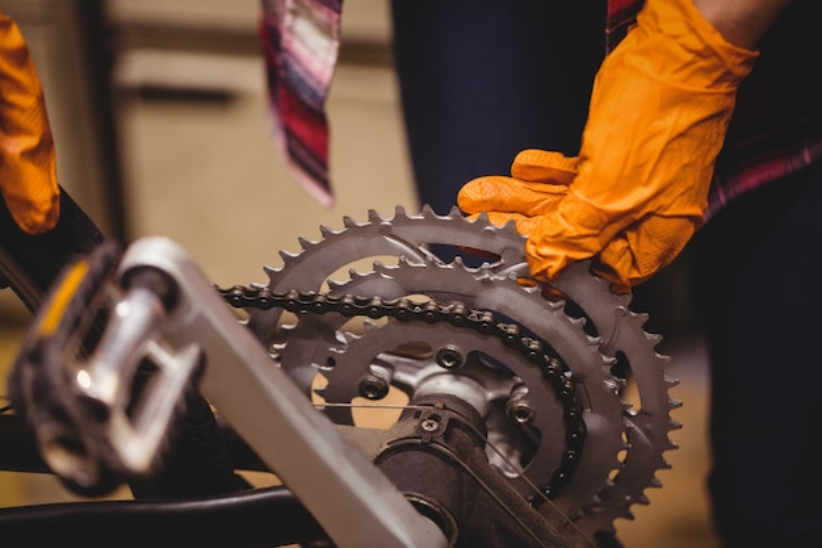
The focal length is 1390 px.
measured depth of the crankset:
60 cm.
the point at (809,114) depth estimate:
63 cm.
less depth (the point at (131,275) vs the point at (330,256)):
The point at (131,275).
